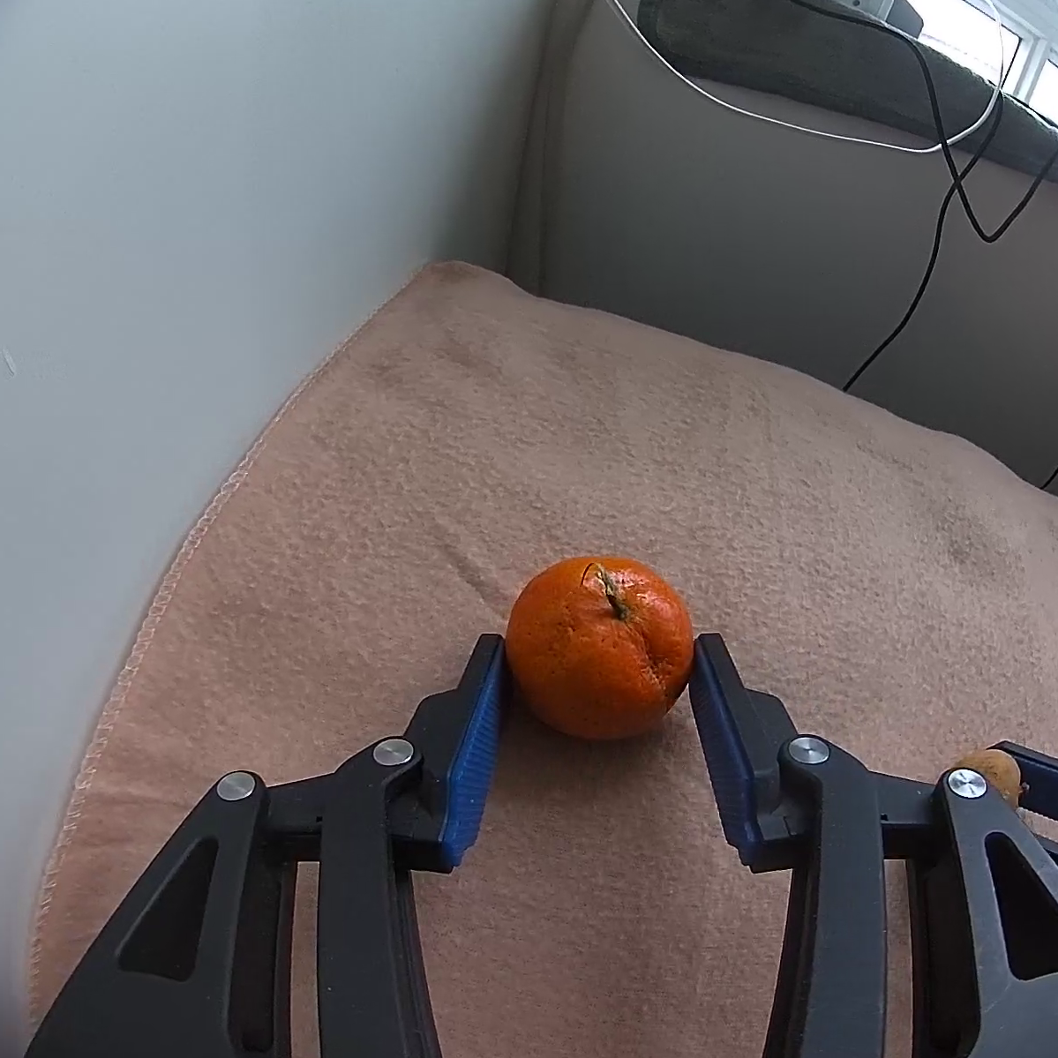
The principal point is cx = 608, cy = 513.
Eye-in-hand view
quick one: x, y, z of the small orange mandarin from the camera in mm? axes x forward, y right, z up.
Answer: (100, 0, -26)
